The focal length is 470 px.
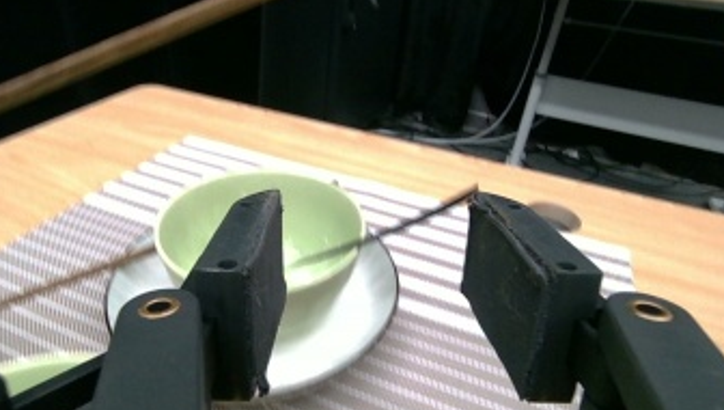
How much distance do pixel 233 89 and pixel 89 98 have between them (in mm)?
419

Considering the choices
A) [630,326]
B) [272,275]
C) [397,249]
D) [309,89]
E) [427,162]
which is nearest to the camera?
[630,326]

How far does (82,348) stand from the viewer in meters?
0.270

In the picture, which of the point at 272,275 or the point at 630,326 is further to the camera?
the point at 272,275

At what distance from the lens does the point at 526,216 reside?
0.093 metres

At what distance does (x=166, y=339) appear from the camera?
0.060 metres

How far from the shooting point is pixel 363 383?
269 mm

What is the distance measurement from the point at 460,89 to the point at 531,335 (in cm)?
208.1

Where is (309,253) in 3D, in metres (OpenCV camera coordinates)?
(-0.036, 0.033, 0.320)

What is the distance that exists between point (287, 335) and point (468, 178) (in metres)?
0.287

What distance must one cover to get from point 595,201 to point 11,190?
54.8 centimetres

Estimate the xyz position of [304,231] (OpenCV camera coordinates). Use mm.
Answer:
(-40, 19, 323)

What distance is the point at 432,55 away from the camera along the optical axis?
208.5 cm

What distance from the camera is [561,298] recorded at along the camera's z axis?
7.3cm

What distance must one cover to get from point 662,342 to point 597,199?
45.4cm

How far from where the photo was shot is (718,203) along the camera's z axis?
69.67 inches

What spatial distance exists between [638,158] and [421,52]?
1.015 metres

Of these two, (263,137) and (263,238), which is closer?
(263,238)

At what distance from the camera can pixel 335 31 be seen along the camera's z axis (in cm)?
146.9

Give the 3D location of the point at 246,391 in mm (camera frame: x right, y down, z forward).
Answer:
(-19, 30, 75)

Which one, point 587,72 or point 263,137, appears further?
point 587,72

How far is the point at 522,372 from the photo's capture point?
0.262ft

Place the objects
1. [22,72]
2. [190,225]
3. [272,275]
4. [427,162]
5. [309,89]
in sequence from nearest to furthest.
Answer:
[272,275], [190,225], [427,162], [22,72], [309,89]
